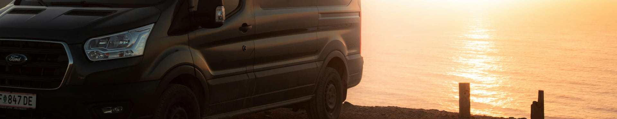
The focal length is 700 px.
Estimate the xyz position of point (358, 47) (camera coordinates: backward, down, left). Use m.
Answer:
(-8.61, -0.15, -0.61)

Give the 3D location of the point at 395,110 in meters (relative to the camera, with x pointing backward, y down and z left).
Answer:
(-10.69, 0.77, -1.33)

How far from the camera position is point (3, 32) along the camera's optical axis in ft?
15.8

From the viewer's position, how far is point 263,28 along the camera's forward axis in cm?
626

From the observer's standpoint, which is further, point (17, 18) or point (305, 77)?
point (305, 77)

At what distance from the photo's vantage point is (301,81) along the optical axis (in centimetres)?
713

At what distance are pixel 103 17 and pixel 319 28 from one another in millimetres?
3022

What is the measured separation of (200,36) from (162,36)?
0.46 m

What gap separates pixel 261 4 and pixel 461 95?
202 inches

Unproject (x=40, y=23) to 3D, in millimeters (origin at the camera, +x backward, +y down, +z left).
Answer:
(-4820, -248, 1832)

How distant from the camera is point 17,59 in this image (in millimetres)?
4664

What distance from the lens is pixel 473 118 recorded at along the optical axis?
1018cm

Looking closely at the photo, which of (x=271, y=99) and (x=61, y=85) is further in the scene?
(x=271, y=99)

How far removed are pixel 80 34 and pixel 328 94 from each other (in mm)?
3865

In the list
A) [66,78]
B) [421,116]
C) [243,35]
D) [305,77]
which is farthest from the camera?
[421,116]

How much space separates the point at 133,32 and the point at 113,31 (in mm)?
140

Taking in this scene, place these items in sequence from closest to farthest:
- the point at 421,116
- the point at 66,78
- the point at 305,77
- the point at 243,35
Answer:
the point at 66,78 → the point at 243,35 → the point at 305,77 → the point at 421,116

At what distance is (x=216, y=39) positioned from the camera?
18.4ft

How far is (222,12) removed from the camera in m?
5.33

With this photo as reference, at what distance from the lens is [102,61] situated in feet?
15.2

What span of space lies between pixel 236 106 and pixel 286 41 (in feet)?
2.92

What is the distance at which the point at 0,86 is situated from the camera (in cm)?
476

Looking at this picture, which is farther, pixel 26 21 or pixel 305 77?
pixel 305 77
